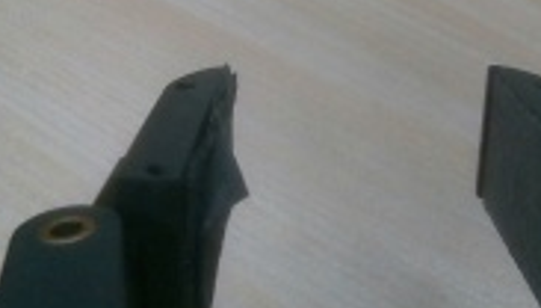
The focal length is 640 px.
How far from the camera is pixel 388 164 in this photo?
153mm

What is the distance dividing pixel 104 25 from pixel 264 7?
46 millimetres

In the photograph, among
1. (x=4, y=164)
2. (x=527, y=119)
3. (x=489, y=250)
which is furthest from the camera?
(x=4, y=164)

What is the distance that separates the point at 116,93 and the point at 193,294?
10.3 centimetres

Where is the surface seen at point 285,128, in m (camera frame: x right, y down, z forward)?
(0.004, -0.006, 0.160)

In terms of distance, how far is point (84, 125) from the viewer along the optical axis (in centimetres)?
16.6

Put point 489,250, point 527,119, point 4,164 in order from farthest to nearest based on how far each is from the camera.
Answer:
point 4,164 > point 489,250 > point 527,119

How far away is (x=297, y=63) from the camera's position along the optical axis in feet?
0.556

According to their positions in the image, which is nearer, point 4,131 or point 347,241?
point 347,241

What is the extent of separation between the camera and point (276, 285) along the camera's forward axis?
0.465ft

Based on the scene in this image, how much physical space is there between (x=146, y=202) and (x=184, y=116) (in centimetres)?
1.7

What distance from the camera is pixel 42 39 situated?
18.1cm

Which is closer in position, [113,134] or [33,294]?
[33,294]

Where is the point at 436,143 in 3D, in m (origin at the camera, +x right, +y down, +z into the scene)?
(0.040, -0.003, 0.155)

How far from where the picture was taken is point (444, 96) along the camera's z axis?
161 millimetres

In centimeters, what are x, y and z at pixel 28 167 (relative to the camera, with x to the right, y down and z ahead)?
(-5.9, 0.3, 16.2)

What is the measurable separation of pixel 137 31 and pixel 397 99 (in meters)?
0.075

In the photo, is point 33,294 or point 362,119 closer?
point 33,294

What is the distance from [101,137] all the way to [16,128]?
23mm

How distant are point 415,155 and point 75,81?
9.1 centimetres

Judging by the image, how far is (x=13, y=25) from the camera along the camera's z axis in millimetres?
184

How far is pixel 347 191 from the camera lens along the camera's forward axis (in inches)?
5.94

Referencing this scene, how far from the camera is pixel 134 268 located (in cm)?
7.5
